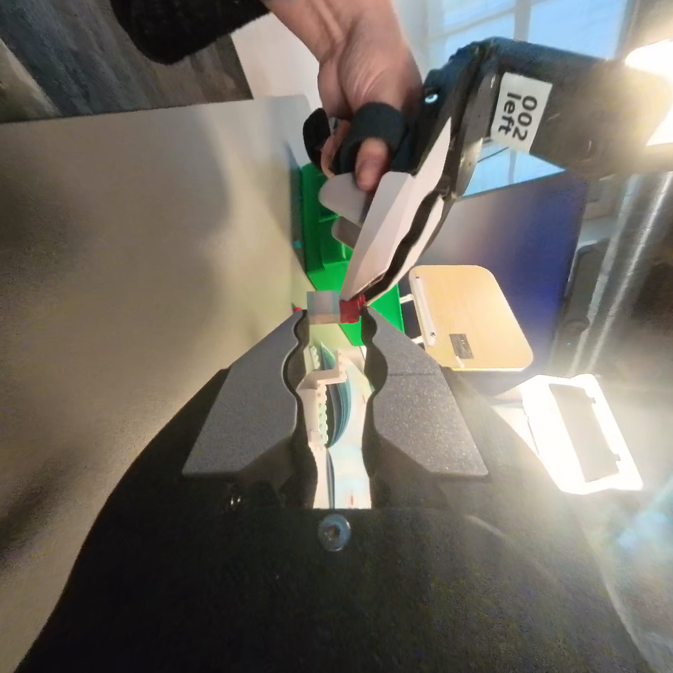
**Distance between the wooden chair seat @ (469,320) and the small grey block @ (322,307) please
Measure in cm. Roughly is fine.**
64

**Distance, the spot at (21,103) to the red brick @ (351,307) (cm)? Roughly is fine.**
29

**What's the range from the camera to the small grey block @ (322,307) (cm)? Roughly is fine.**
14

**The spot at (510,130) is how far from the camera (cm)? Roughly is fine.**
18

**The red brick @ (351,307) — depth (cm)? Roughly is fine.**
14

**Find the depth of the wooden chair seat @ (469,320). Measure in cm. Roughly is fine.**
69

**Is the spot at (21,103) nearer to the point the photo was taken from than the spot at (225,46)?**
yes

